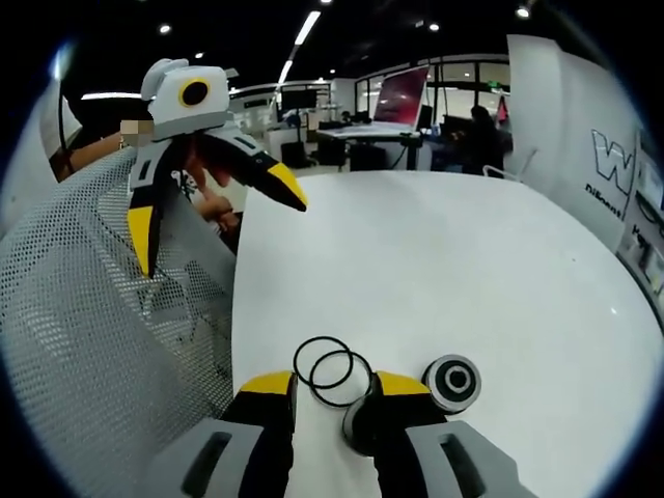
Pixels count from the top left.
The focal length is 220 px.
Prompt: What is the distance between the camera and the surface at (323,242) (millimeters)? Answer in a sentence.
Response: Along the camera's viewing axis, the surface at (323,242) is 269 millimeters out.

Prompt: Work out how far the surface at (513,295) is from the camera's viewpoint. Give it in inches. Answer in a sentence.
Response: Looking through the camera, the surface at (513,295) is about 7.5 inches away.

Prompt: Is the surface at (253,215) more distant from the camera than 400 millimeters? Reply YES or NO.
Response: NO.

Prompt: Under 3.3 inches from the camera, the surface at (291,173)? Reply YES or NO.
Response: NO.

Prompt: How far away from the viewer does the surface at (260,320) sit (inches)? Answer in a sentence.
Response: From where the picture was taken, the surface at (260,320) is about 7.0 inches away.

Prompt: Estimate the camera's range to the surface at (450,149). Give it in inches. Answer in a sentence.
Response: Looking through the camera, the surface at (450,149) is about 61.5 inches away.

